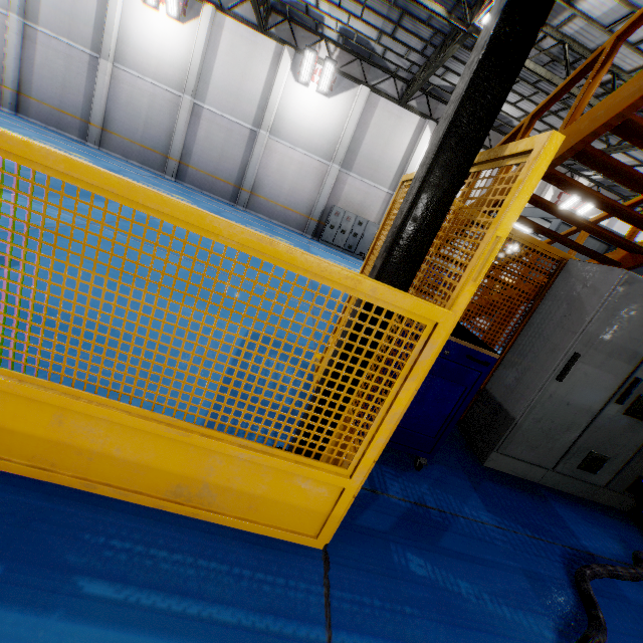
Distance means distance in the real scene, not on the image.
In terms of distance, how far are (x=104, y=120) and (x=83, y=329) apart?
2099 centimetres

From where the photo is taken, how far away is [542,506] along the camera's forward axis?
307 cm

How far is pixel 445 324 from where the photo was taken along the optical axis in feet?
4.50

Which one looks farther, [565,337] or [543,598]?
[565,337]

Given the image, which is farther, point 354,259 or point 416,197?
point 354,259

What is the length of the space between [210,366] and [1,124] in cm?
1535

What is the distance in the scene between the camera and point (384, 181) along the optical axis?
18.0 m

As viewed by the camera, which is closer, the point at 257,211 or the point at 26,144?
the point at 26,144

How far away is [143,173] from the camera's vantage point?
49.3 feet

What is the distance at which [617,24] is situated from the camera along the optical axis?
8.70m

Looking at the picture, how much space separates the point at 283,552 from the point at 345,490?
48cm

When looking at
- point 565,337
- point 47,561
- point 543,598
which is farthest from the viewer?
point 565,337

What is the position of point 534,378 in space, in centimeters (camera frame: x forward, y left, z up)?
(310, -206, -55)

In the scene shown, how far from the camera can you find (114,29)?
49.6ft

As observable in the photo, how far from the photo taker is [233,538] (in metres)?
1.68

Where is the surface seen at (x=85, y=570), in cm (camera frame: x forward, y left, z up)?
(133, 97, -103)

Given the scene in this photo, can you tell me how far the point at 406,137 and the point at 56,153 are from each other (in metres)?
19.5

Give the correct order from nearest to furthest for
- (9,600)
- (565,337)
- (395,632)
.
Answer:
(9,600)
(395,632)
(565,337)

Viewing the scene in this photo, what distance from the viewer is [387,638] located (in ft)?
5.05

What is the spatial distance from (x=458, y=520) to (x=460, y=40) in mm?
13320

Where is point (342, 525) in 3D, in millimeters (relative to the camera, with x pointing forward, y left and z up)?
(2006, -129, -1276)

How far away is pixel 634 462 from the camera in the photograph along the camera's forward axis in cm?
336

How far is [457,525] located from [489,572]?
317 mm
